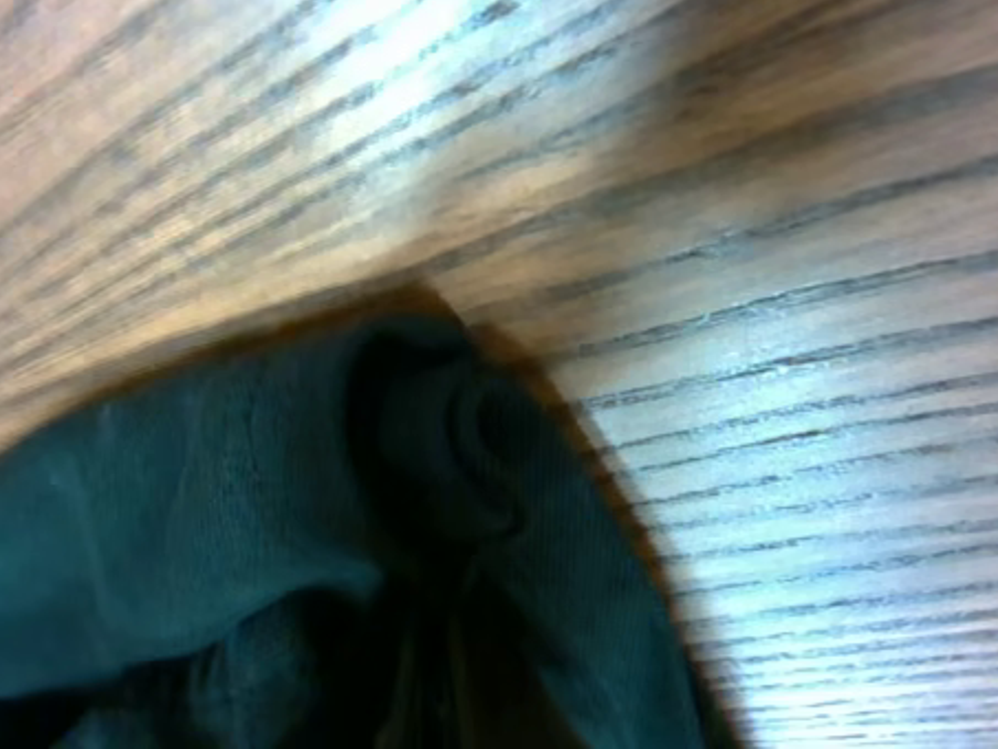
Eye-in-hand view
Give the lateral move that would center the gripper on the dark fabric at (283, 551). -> Close to 22 millimeters left.
